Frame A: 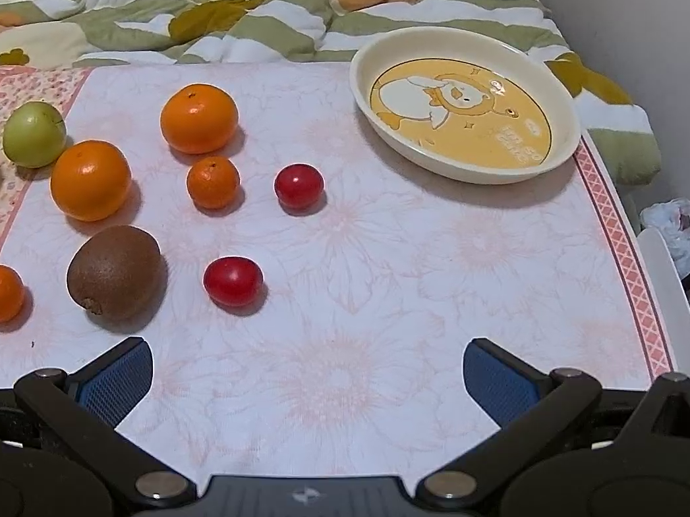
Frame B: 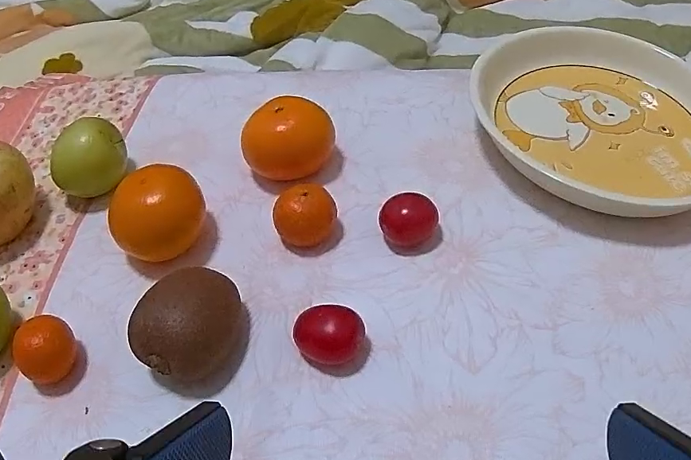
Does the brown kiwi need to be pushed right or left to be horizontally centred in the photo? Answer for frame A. Right
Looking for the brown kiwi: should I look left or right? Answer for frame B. Left
